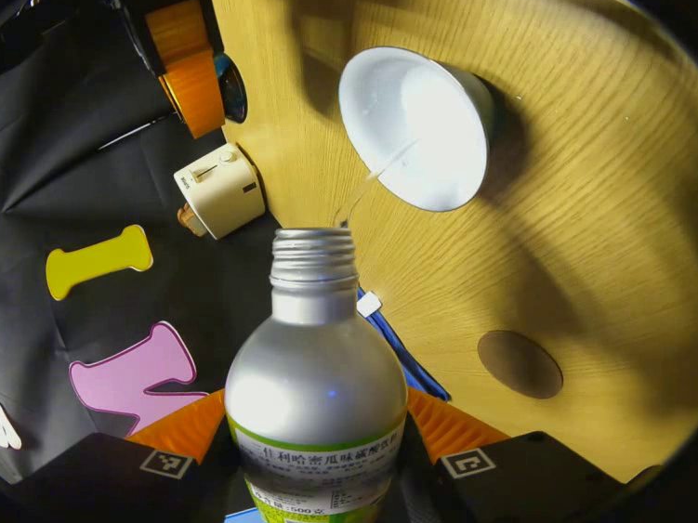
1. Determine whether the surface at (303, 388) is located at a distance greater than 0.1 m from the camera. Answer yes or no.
No.
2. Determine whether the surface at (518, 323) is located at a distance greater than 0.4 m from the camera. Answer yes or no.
No.
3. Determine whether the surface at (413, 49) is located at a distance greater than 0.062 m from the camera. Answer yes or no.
Yes.
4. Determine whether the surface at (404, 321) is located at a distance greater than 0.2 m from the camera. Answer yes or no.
Yes.
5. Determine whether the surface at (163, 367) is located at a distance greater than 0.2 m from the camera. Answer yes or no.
Yes.
